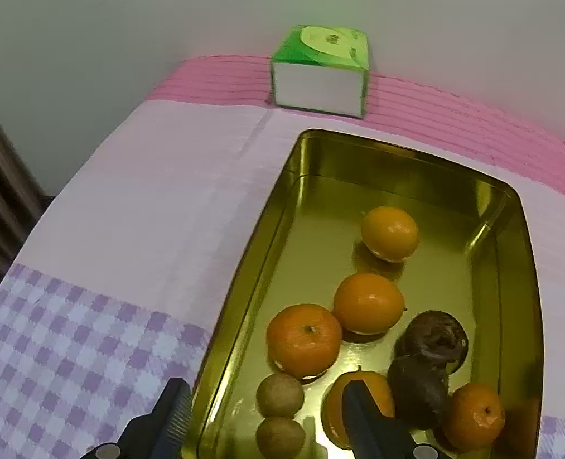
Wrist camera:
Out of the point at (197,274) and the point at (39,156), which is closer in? the point at (197,274)
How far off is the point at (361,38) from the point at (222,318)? roughly 366 millimetres
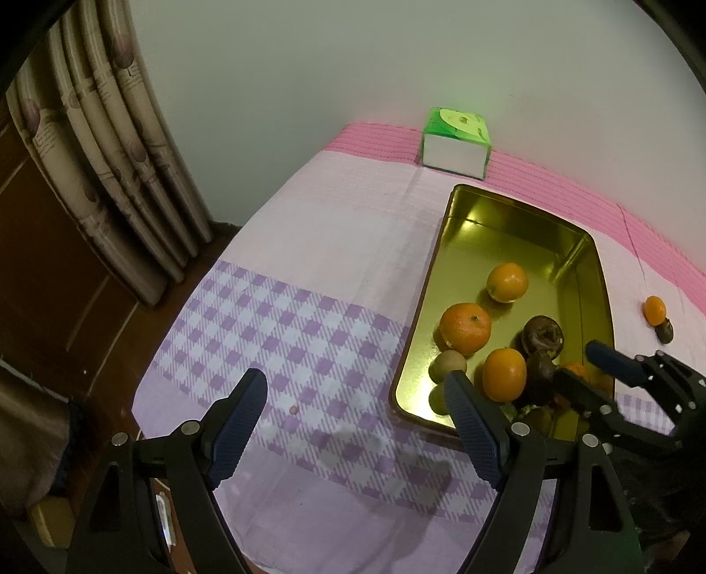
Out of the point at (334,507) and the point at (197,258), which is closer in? the point at (334,507)
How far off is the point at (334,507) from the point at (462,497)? roughly 92 millimetres
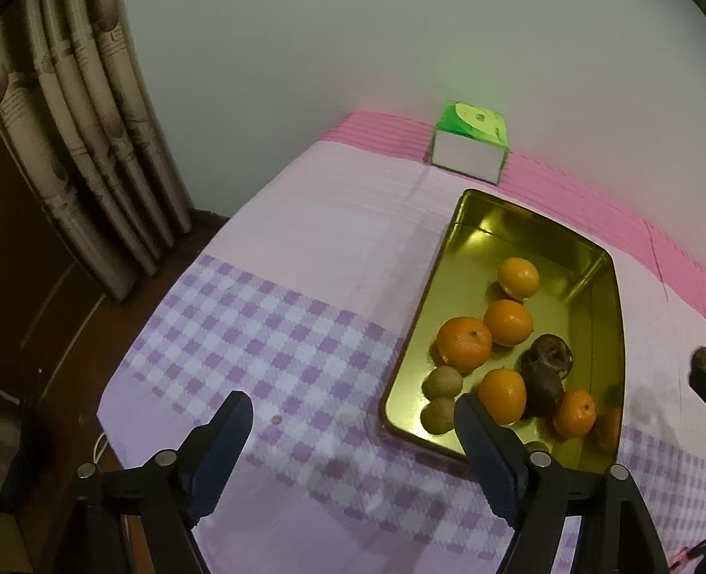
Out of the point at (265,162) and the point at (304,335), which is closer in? the point at (304,335)
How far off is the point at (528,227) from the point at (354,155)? roughly 241 millimetres
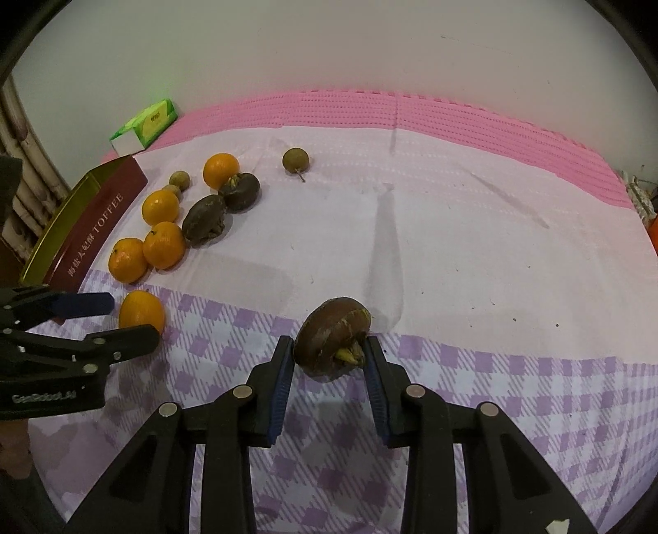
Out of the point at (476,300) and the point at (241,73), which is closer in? the point at (476,300)
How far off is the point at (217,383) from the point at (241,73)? roughly 483 millimetres
